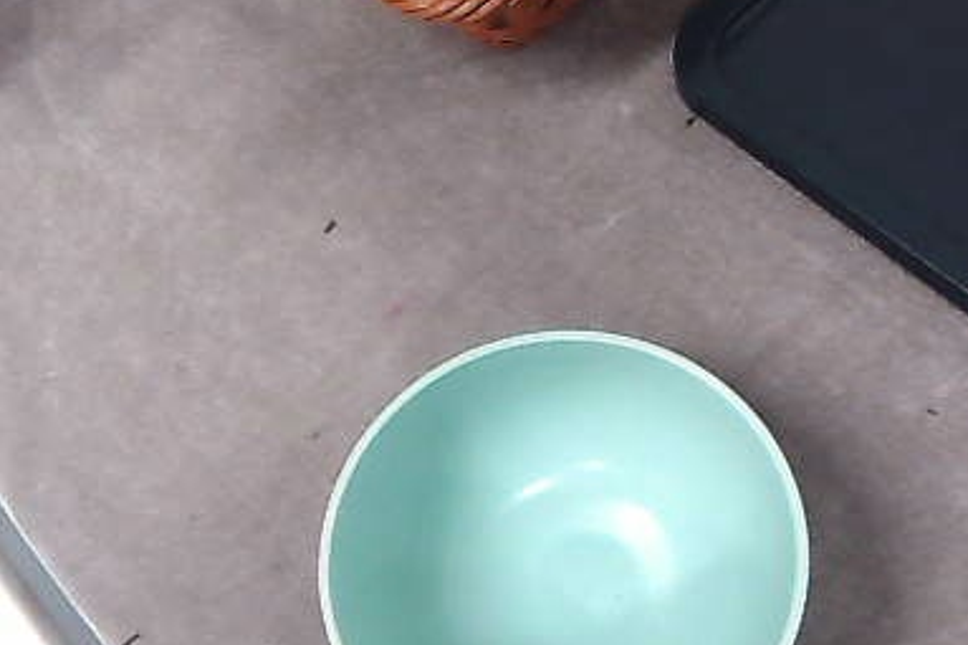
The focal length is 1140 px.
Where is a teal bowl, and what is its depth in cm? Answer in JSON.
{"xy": [567, 562], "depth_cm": 32.8}
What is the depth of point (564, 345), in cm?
29.7
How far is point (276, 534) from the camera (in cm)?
36.6
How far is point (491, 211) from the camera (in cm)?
37.6
